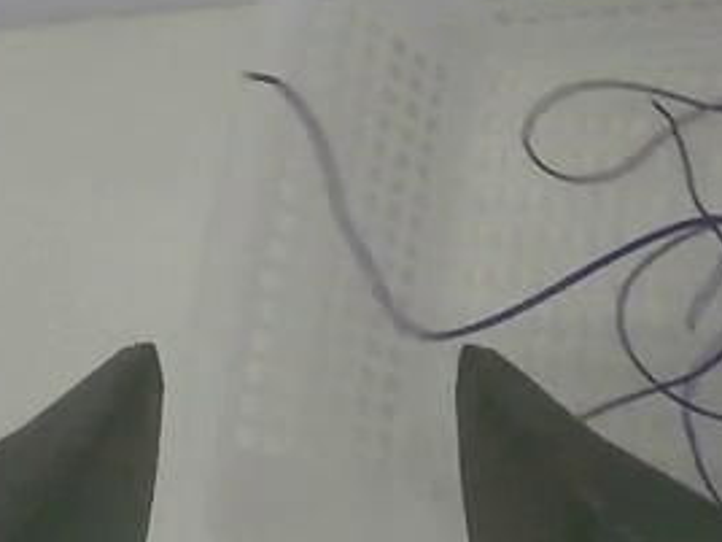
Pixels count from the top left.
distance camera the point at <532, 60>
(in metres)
0.431
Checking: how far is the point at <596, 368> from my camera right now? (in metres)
0.388
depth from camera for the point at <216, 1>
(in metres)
0.523
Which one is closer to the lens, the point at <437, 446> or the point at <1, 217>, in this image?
point at <437, 446>
